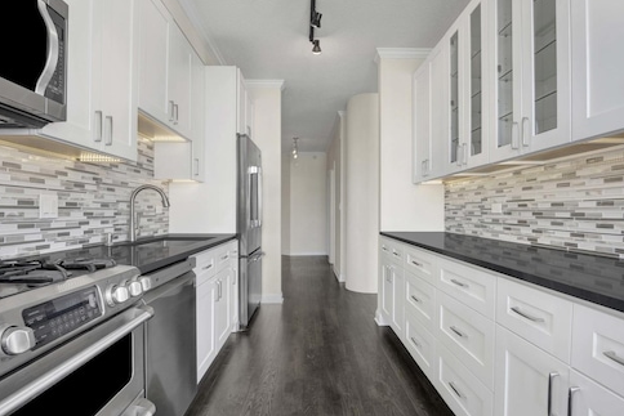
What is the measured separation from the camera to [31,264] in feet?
3.59

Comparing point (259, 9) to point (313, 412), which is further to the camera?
point (259, 9)

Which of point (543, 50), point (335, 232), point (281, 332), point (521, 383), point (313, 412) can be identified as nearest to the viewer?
point (521, 383)

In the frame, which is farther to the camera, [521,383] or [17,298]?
[521,383]

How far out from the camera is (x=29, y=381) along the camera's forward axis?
0.69 meters

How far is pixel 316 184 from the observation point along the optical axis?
8581 millimetres

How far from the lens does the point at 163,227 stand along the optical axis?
2.80 meters

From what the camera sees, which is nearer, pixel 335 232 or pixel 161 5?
pixel 161 5

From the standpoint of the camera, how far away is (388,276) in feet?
9.84

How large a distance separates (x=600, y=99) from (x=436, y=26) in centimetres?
219

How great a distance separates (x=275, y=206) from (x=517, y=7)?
306cm

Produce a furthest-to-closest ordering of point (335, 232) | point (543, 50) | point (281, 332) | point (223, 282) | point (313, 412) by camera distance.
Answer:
point (335, 232), point (281, 332), point (223, 282), point (313, 412), point (543, 50)

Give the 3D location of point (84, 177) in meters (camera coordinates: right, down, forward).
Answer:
(-1.26, -0.17, 1.82)

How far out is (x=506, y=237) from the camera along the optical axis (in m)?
2.19

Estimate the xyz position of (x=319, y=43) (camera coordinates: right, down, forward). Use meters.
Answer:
(0.07, -1.52, 3.04)

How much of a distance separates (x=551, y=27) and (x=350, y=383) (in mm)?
2240

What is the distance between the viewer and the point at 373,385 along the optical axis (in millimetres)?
2131

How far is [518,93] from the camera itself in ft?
5.42

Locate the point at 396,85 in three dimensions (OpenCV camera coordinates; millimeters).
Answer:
(872, -1262, 3393)

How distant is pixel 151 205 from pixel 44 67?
1613 mm

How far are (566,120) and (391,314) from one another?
208 centimetres

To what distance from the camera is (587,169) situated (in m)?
1.59

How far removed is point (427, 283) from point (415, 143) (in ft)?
5.31
